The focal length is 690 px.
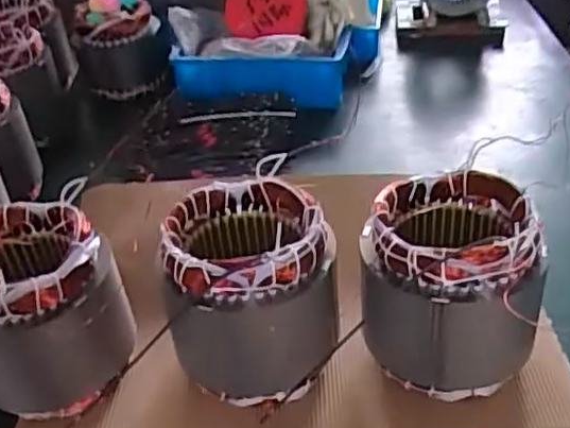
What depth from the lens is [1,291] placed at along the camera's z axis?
552 millimetres

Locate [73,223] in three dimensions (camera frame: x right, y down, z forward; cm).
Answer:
(-19.4, 0.9, 63.4)

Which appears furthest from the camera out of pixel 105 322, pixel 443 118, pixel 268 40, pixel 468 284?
pixel 443 118

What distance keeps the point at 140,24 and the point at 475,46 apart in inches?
24.44

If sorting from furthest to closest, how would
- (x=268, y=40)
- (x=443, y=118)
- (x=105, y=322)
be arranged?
(x=443, y=118), (x=268, y=40), (x=105, y=322)

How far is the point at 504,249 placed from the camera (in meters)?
0.541

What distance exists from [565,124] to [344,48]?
0.377m

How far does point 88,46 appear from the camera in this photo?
1.177 meters

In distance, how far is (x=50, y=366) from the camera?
625 millimetres

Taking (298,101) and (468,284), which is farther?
(298,101)

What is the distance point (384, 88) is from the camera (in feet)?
3.925

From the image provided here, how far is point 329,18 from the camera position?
45.69 inches

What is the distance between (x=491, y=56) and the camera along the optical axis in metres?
1.303

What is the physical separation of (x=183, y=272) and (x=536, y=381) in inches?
13.08

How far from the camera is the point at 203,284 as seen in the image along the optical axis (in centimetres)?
55.8

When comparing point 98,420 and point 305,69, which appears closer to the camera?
point 98,420

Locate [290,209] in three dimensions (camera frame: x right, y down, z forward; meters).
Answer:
(0.005, -0.004, 0.637)

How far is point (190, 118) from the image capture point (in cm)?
106.9

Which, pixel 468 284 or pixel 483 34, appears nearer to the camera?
pixel 468 284

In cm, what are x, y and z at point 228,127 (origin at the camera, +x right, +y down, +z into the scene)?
(-8.4, -12.7, 103.3)

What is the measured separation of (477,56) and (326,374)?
861 mm

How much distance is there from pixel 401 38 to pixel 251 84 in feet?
1.284

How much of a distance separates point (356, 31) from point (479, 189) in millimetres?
675
